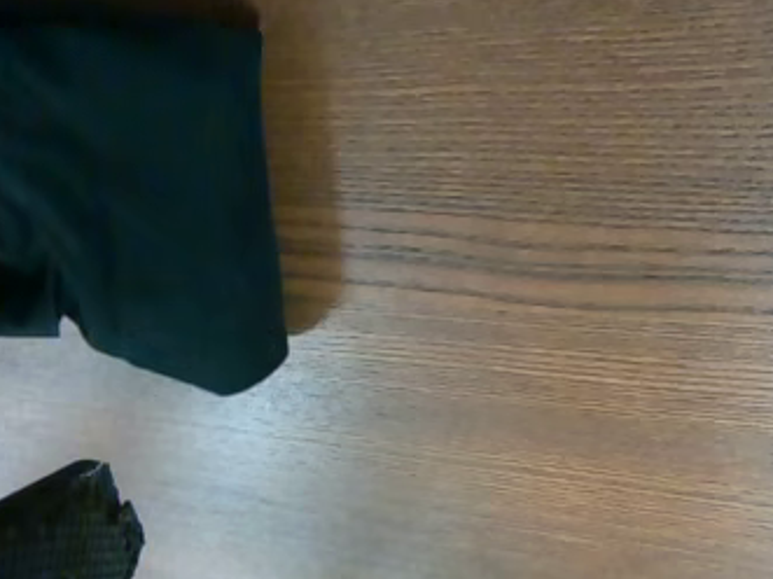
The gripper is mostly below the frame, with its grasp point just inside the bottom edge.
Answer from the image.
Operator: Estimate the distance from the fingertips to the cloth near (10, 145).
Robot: 22.6 centimeters
